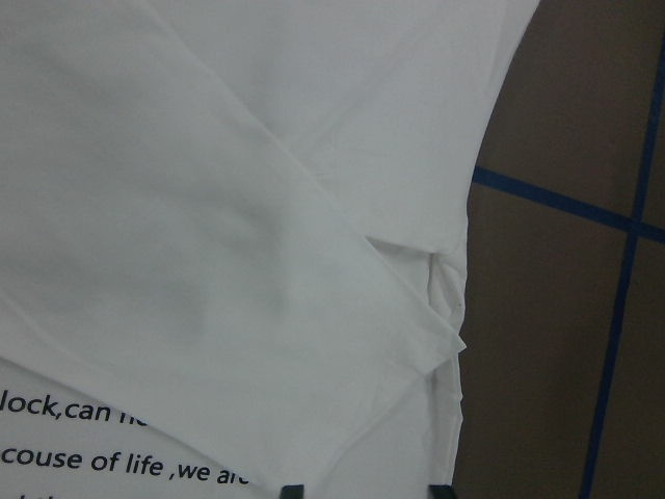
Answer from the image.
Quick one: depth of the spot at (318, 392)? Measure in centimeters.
It's roughly 25.6 cm from the lens.
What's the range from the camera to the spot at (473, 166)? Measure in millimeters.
The spot at (473, 166) sits about 281 mm away.
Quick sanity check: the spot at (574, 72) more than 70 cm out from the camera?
No
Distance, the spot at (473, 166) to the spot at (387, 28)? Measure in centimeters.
Straight line: 9.1 cm.
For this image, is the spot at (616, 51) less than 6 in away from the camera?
No
